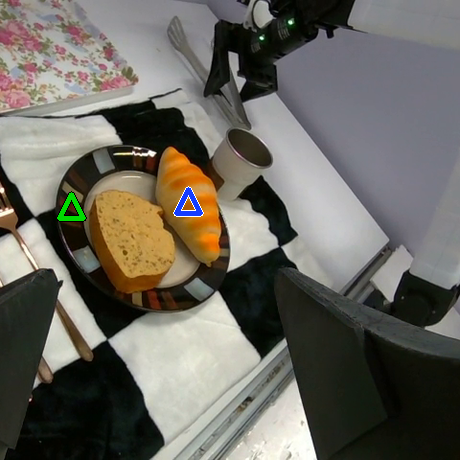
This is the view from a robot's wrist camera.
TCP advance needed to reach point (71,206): 19.8 cm
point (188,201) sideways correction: 1.8 cm right
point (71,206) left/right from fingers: 11.0 cm left
